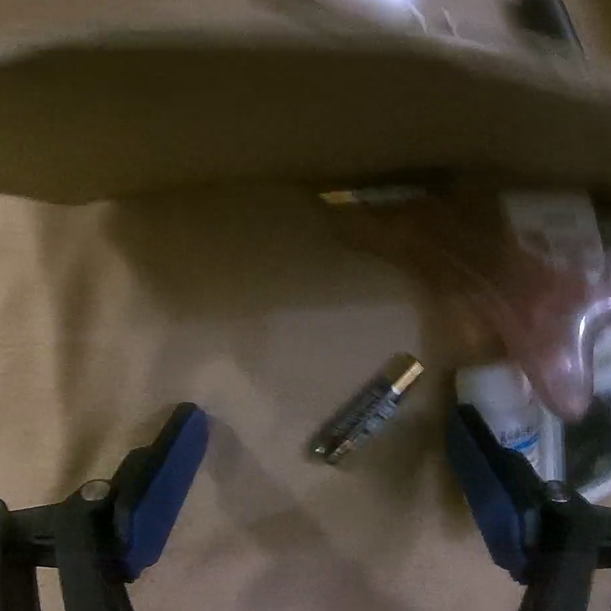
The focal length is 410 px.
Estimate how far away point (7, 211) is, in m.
0.108
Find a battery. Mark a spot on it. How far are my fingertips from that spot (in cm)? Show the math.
Where the fingertips would meet: pixel (325, 405), depth ≈ 13.1 cm
Battery: pixel (371, 412), depth ≈ 12.2 cm
Forward = object depth - fingertip depth = 12.2 - 13.1 = -0.9 cm
Right of the fingertips ≈ 1.4 cm
Down from the fingertips ≈ 0.0 cm
Straight-line distance = sqrt(forward^2 + right^2 + down^2) = sqrt((-0.9)^2 + 1.4^2 + 0.0^2) = 1.7 cm
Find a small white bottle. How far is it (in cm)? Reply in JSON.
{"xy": [507, 412], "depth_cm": 11.2}
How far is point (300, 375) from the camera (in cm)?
12.1
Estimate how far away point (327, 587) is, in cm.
11.8
